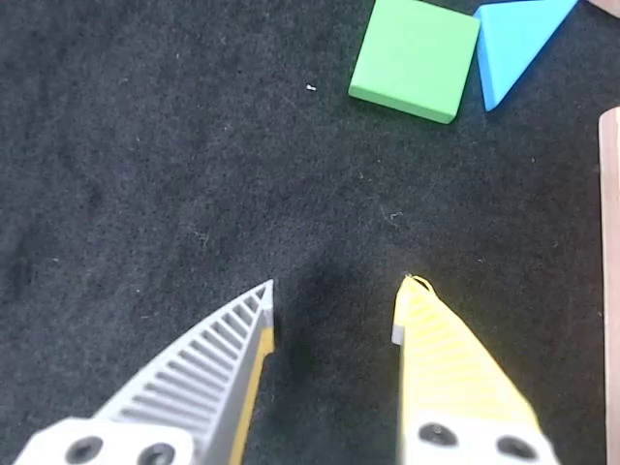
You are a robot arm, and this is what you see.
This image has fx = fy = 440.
Operator: Tell me the distance from the camera to the green square near (416,58). (in centimetres)
Robot: 15.0 cm
Operator: Tell me the distance from the camera to the spot at pixel (166,170). (in centimetres)
Robot: 15.2 cm
Operator: Tell me the distance from the camera to the spot at pixel (27,415). (in centimetres)
Robot: 14.0 cm
Operator: Tell me the distance from the camera to the spot at pixel (52,294). (in centimetres)
Robot: 14.6 cm
Operator: Tell me the distance from the camera to the spot at pixel (35,262). (in centimetres)
Robot: 14.7 cm
Operator: Tell me the distance from the camera to the spot at pixel (383,328). (in centimetres)
Robot: 14.6 cm
Operator: How far away from the viewer does the spot at pixel (564,165) sit (centimetres)?
Robot: 15.5 cm
